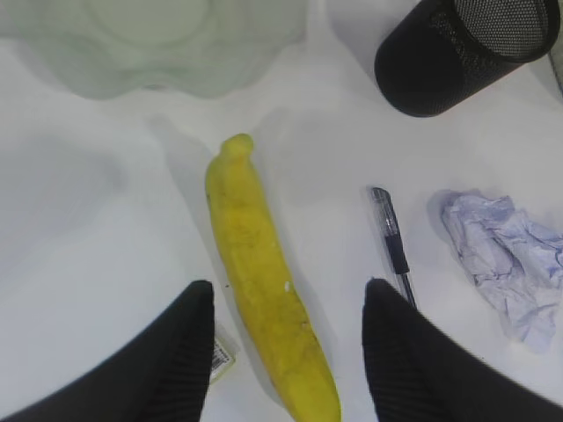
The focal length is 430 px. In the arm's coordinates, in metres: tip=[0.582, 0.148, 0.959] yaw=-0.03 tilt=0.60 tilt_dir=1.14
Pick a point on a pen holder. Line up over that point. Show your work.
Pen holder: at (452, 47)
Spot straight below the gripper: (215, 289)
Error right in the image: about 0.132 m
Error up in the image: about 0.150 m
Image right, in the arm's axes = (cos(yaw), sin(yaw)) = (cos(-0.03), sin(-0.03)) = (1.000, -0.030)
Image up, in the arm's axes = (-sin(yaw), cos(yaw)) = (0.030, 1.000)
Move = error right * image right + error up * image up = 0.132 * (1.000, -0.030) + 0.150 * (0.030, 1.000) = (0.137, 0.146) m
Target = tip + move = (0.582, 0.148) + (0.137, 0.146) = (0.719, 0.294) m
Length of the move = sqrt(0.137^2 + 0.146^2) = 0.200 m
Lined up already (within 0.02 m)? 0.200 >= 0.02, so no
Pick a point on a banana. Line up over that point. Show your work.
Banana: at (273, 311)
Spot straight below the gripper: (215, 289)
Error right in the image: about 0.031 m
Error up in the image: about -0.012 m
Image right, in the arm's axes = (cos(yaw), sin(yaw)) = (cos(-0.03), sin(-0.03)) = (1.000, -0.030)
Image up, in the arm's axes = (-sin(yaw), cos(yaw)) = (0.030, 1.000)
Move = error right * image right + error up * image up = 0.031 * (1.000, -0.030) + (-0.012) * (0.030, 1.000) = (0.031, -0.013) m
Target = tip + move = (0.582, 0.148) + (0.031, -0.013) = (0.613, 0.135) m
Length of the move = sqrt(0.031^2 + (-0.013)^2) = 0.034 m
Lined up already (within 0.02 m)? 0.034 >= 0.02, so no
